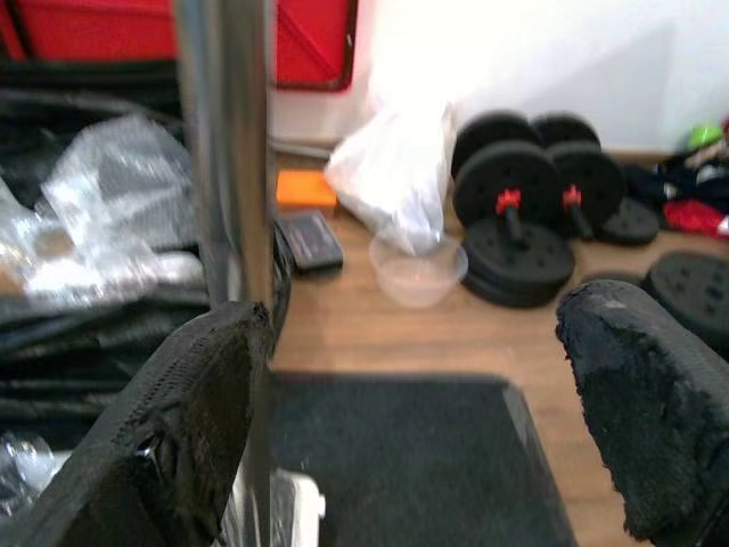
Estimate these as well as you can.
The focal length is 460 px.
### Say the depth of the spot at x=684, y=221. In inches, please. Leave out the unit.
39.8

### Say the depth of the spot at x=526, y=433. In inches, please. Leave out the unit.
23.3

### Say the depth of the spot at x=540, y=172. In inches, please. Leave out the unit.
32.7

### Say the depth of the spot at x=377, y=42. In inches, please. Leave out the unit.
37.6

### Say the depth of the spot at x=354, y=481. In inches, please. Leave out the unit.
20.6

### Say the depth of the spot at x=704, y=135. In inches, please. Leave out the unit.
44.9

